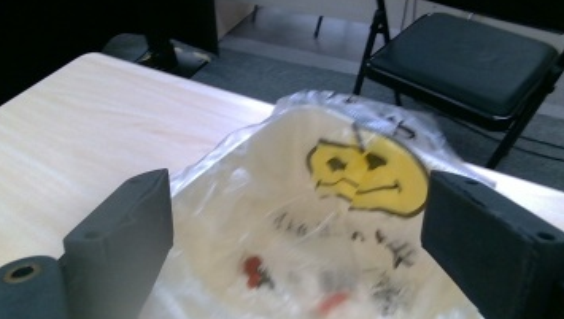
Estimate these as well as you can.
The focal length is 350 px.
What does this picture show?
A pale plastic bag with a yellow smiling face printed on it lies on a table between two dark gripper fingers.
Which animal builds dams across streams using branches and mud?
Beavers build dams from branches and mud.
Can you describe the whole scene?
Two dark gripper fingers reach in from the left and right over a translucent plastic bag with a yellow face and some red and dark printing. The bag is on a light wood-look table. Behind it are a black folding chair and a grey floor.
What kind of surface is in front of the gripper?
It is a table with a light wood-look top.
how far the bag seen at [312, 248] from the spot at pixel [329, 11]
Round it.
156cm
